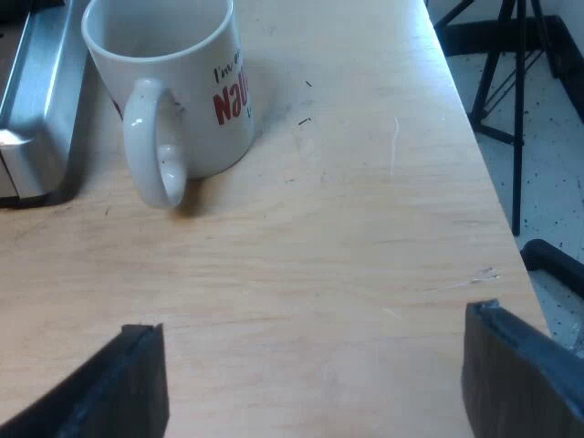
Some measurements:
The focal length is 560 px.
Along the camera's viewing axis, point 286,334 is 30 centimeters out.
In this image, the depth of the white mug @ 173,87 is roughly 29 centimeters.
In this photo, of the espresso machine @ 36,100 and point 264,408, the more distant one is the espresso machine @ 36,100.
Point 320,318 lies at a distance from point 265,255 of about 5 centimeters.
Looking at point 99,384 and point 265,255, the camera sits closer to point 99,384.
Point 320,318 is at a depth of 30 centimeters.
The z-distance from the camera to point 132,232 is 34 centimeters.
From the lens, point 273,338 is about 30 centimeters away.
